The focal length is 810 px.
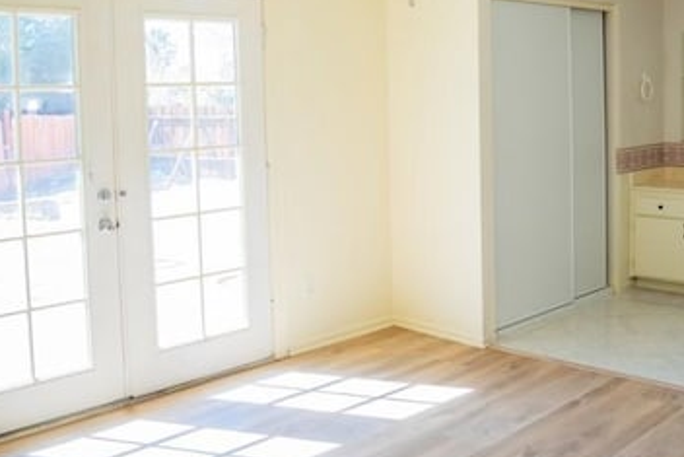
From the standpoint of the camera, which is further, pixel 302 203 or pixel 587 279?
pixel 587 279

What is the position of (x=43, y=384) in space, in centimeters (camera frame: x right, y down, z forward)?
(-134, 69, 383)

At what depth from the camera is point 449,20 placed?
15.1 ft

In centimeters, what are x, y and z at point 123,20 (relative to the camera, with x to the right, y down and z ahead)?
(-104, -99, 384)

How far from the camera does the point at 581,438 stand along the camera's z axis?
350cm

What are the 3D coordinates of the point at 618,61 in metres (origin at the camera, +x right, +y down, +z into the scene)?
(1.92, -1.16, 5.42)

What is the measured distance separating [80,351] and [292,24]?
79.6 inches

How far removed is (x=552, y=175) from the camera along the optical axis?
5.16 meters

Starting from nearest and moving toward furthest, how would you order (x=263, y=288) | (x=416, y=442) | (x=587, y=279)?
(x=416, y=442), (x=263, y=288), (x=587, y=279)

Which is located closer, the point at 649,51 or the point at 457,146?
the point at 457,146

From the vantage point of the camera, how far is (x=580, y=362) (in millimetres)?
4383

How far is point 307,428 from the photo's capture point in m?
3.73

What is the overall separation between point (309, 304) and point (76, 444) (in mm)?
1551

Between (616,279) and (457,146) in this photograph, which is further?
(616,279)

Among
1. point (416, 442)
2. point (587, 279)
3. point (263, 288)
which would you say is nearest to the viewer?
point (416, 442)

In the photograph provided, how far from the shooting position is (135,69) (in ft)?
12.8

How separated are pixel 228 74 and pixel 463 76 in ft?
4.38

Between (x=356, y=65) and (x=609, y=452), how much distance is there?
261cm

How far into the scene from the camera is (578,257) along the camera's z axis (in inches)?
214

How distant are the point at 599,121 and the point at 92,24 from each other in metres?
3.42

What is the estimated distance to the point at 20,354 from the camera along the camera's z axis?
3757 millimetres

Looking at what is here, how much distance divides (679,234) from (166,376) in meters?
3.49

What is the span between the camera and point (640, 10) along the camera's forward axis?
5.58 m
